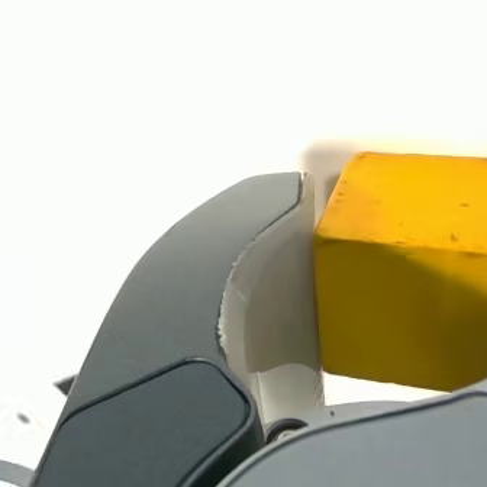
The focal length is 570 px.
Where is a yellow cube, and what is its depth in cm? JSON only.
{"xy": [416, 265], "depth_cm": 10.8}
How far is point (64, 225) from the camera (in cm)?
19.0
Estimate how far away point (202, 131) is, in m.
0.155
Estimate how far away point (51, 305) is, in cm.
21.7
